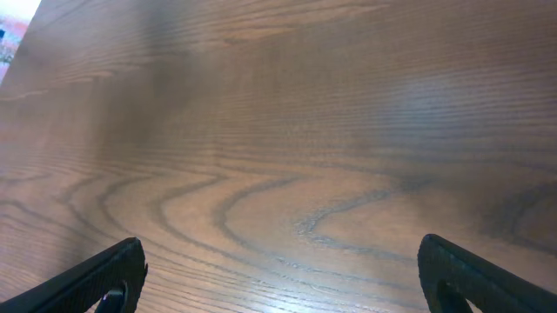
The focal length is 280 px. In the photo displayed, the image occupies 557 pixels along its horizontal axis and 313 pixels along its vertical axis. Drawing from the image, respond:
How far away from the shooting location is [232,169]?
304 millimetres

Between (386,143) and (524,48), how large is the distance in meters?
0.123

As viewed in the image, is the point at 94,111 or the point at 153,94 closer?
the point at 153,94

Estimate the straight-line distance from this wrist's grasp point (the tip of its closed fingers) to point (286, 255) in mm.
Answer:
162

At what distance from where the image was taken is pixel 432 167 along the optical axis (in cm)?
21.8

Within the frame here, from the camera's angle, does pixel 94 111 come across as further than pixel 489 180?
Yes

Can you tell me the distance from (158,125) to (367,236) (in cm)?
30.2

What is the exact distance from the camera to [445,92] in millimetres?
231

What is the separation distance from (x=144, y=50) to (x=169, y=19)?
0.066m

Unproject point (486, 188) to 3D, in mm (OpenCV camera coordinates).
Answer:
(150, 23, 198)

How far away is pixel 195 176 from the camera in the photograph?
0.325 meters

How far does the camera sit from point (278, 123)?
29.6 centimetres

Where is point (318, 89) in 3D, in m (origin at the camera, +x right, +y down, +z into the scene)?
(0.044, -0.067, 0.287)

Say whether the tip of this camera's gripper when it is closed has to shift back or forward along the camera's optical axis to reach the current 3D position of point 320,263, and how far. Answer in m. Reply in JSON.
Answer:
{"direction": "forward", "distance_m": 0.138}

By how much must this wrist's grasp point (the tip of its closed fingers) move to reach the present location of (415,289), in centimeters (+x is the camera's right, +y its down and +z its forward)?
(9.9, 6.0, 10.3)

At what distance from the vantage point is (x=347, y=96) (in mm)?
270

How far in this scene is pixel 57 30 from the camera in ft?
2.214

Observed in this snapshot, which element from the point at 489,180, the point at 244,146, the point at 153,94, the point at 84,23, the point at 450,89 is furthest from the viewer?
the point at 84,23

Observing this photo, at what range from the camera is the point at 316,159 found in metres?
0.264

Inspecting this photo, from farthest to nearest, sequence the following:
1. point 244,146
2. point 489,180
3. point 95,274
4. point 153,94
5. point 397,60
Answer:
1. point 153,94
2. point 244,146
3. point 397,60
4. point 489,180
5. point 95,274

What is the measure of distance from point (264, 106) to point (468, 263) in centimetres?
26.2

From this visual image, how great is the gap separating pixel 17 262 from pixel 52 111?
277mm

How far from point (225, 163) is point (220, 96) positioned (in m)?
0.090

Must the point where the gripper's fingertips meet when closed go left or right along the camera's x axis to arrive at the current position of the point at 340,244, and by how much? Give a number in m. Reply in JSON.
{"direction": "right", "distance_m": 0.053}

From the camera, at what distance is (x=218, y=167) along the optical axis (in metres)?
0.314

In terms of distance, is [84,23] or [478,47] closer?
[478,47]

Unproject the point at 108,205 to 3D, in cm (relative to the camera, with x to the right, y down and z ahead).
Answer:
(-22.6, 6.8, 37.8)
